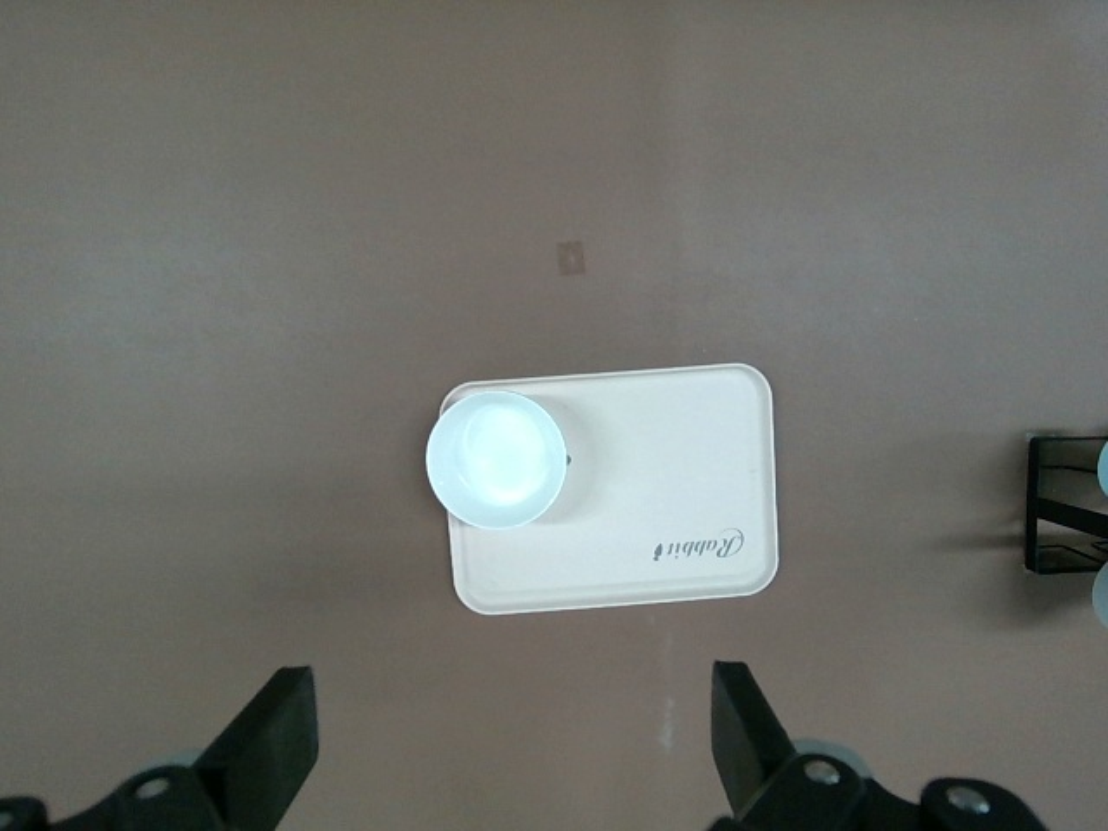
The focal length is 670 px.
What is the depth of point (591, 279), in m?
0.611
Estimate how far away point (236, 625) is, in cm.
63.5
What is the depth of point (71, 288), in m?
0.605
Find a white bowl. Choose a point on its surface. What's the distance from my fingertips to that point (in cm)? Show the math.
Where the fingertips would meet: at (517, 676), depth ≈ 16.4 cm
White bowl: at (497, 459), depth ≈ 60.4 cm
Forward = object depth − fingertip depth = 60.4 − 16.4 = 44.0 cm
Right of the fingertips ≈ -4.5 cm
Down from the fingertips ≈ -2.9 cm
Distance = √(forward² + right² + down²) = √(44.0² + (-4.5)² + (-2.9)²) = 44.3 cm
